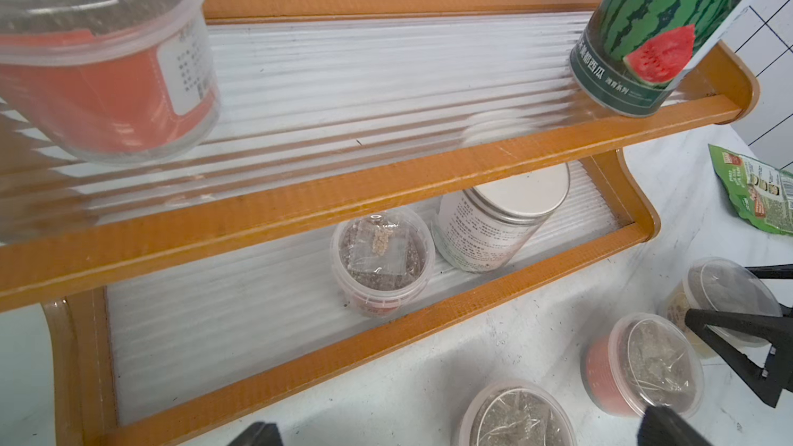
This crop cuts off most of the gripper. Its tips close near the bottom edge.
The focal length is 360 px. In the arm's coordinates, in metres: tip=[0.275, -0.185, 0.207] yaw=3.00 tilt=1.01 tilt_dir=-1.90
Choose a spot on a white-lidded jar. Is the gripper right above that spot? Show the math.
White-lidded jar: pixel (491, 217)
Going straight down, the gripper lands at: (359, 439)
Gap right in the picture ~ 0.065 m
Gap up in the picture ~ 0.124 m
Picture right, in the arm's axes = (cos(yaw), sin(yaw)) = (cos(3.00), sin(3.00)) = (-0.990, 0.141)
Picture up, in the arm's axes = (-sin(yaw), cos(yaw)) = (-0.141, -0.990)
Move = gap right * picture right + gap up * picture up = 0.065 * (-0.990, 0.141) + 0.124 * (-0.141, -0.990) = (-0.082, -0.114) m
Target = tip + move = (0.275, -0.185) + (-0.082, -0.114) = (0.193, -0.299) m
Distance to move = sqrt((-0.082)**2 + (-0.114)**2) = 0.140 m
Lined up (within 0.02 m)? 0.140 >= 0.02, so no
